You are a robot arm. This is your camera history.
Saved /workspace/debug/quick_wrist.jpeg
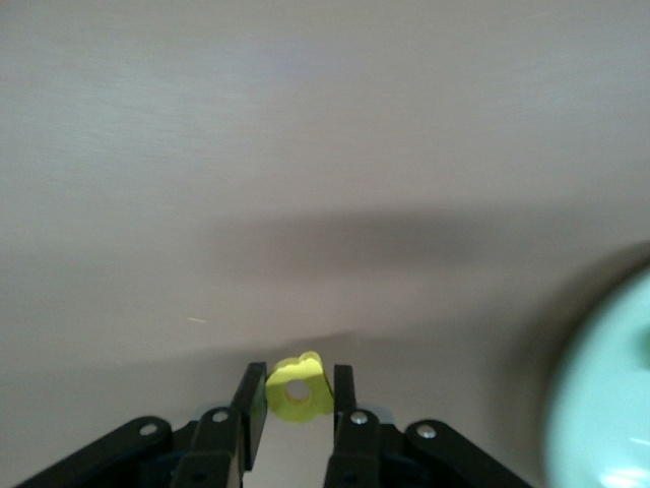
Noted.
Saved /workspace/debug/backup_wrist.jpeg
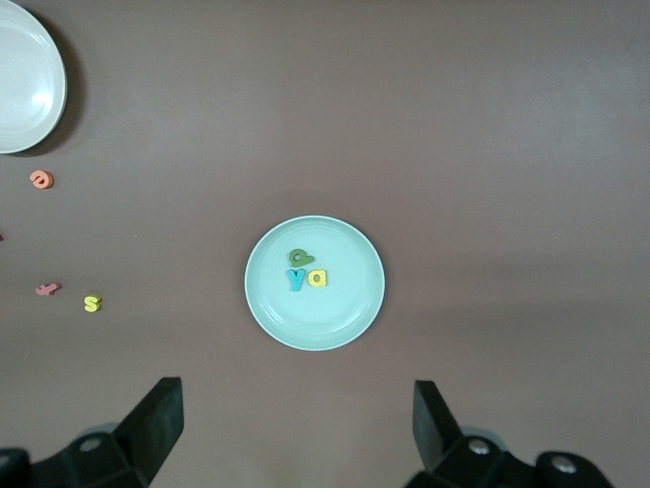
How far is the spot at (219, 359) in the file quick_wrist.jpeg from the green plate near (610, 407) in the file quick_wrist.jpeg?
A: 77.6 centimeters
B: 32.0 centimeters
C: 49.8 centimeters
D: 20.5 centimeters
D
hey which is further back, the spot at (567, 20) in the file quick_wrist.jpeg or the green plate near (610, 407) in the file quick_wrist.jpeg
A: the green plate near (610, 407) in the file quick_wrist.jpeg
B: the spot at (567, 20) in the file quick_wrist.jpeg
A
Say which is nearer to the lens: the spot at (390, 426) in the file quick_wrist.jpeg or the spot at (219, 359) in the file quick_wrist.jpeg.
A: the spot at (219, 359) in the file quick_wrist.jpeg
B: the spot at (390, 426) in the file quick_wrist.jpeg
B
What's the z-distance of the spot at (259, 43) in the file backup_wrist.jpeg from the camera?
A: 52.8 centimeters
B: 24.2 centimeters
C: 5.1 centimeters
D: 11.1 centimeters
A
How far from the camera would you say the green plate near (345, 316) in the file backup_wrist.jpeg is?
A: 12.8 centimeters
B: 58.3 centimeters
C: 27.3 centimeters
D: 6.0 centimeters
B
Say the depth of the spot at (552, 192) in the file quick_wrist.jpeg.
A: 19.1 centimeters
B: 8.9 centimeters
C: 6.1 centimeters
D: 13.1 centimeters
A
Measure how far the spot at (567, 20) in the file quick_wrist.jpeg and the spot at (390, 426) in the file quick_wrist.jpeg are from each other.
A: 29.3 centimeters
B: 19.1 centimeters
B
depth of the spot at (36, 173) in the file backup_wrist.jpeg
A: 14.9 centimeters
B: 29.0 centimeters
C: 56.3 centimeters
C
